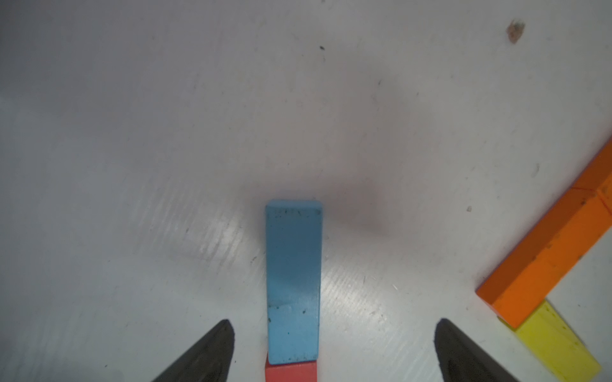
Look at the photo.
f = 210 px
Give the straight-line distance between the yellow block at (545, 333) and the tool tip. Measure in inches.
Estimated at 7 in.
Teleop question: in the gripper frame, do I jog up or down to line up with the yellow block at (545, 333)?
Shift down.
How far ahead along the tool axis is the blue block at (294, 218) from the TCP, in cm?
3 cm in the pointing direction.
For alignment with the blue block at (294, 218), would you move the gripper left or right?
Hmm, left.
